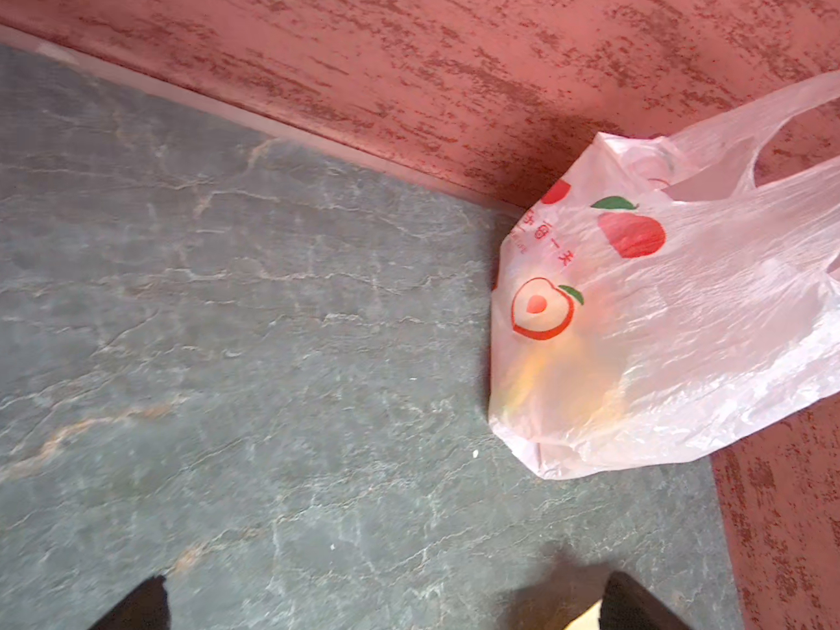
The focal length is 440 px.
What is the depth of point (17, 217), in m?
0.30
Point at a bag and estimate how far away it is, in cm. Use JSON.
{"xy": [678, 316], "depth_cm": 35.6}
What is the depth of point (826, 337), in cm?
30.0
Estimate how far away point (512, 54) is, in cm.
37.9
